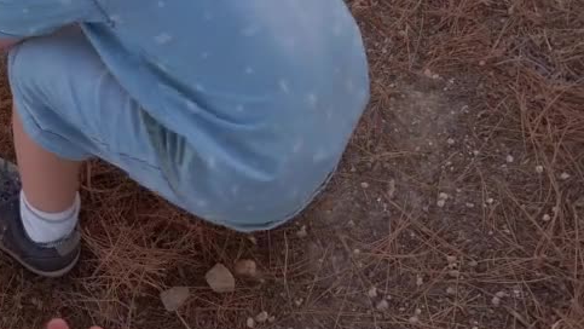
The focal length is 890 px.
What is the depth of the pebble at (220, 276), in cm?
153.7
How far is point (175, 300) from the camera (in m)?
1.54
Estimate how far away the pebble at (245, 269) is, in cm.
155.4
